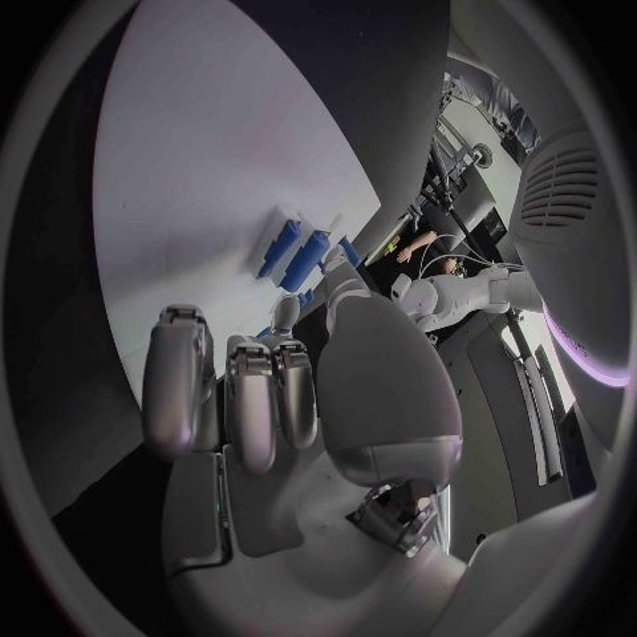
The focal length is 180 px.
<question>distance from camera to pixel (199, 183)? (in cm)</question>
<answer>6.5 cm</answer>
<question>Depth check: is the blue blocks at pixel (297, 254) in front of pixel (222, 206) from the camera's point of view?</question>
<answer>no</answer>
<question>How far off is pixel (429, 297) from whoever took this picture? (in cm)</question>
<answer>40.8 cm</answer>
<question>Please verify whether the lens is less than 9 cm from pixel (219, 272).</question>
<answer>no</answer>
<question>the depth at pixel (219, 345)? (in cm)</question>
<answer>22.3 cm</answer>
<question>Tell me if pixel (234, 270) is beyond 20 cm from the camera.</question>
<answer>no</answer>
